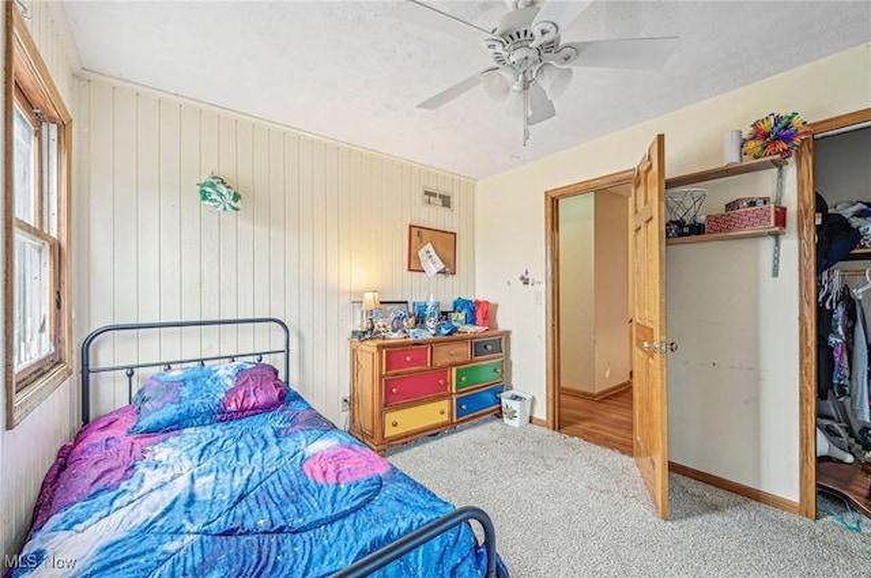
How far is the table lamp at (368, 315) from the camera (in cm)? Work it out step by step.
Opposite edges: (370, 290), (370, 334)
True span ≈ 36.7 cm
Apparent span = 334 - 290 = 44 px
Focal length ≈ 370 px
Distance from the camera = focal length * true span / apparent span = 370 * 36.7 / 44 = 308.6 cm
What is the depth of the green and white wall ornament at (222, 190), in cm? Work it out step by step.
Opposite edges: (197, 184), (241, 204)
True span ≈ 32.0 cm
Apparent span = sqrt((241 - 197)^2 + (204 - 184)^2) = 48 px
Distance from the camera = focal length * true span / apparent span = 370 * 32.0 / 48 = 246.7 cm
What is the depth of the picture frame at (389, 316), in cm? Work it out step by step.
Opposite edges: (373, 314), (407, 314)
True span ≈ 31.4 cm
Apparent span = 407 - 373 = 34 px
Distance from the camera = focal length * true span / apparent span = 370 * 31.4 / 34 = 341.7 cm
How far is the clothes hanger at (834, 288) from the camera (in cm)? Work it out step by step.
Opposite edges: (837, 269), (833, 308)
True span ≈ 24.8 cm
Apparent span = sqrt((837 - 833)^2 + (308 - 269)^2) = 39 px
Distance from the camera = focal length * true span / apparent span = 370 * 24.8 / 39 = 235.3 cm
